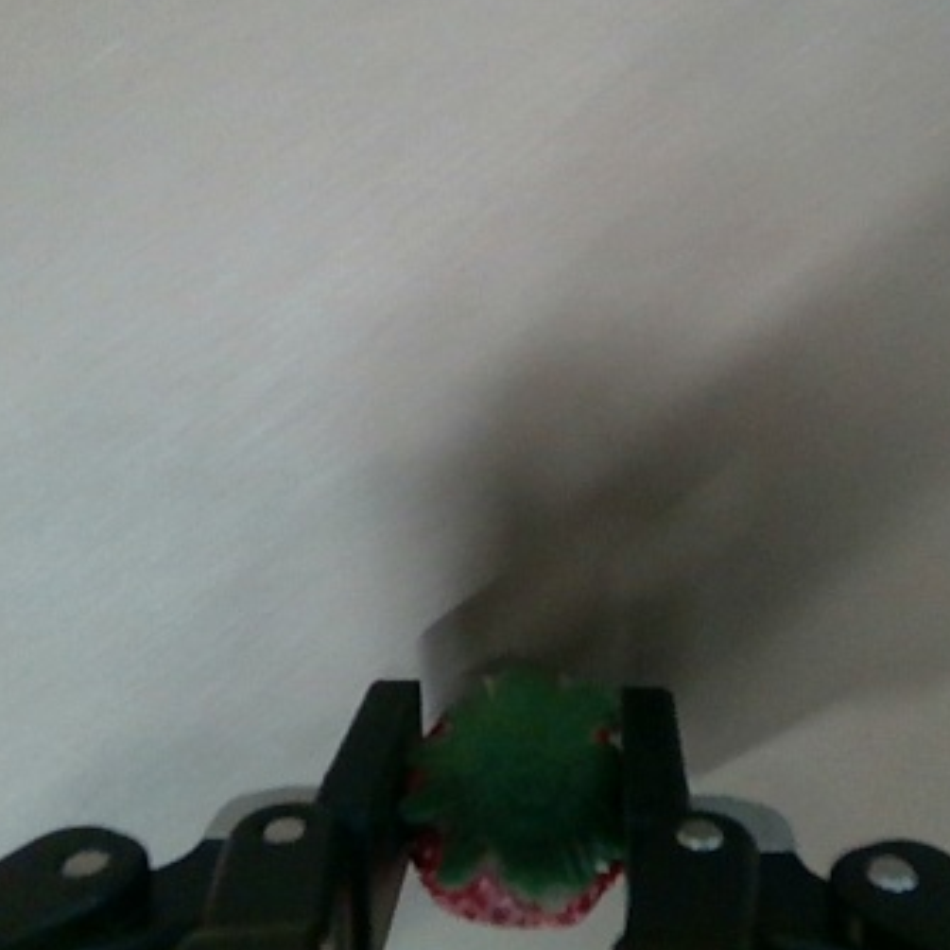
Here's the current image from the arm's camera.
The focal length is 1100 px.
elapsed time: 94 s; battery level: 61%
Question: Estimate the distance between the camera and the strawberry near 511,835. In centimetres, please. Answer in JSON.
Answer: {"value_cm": 12.6}

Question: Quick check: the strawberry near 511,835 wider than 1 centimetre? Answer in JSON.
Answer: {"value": true}

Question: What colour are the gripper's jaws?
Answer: Black

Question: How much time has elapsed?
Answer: 94 s

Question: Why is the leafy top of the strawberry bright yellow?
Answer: The leafy top of the strawberry is green, not yellow.

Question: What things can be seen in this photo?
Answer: A strawberry held between two gripper jaws, above a plain pale surface with a shadow on it.

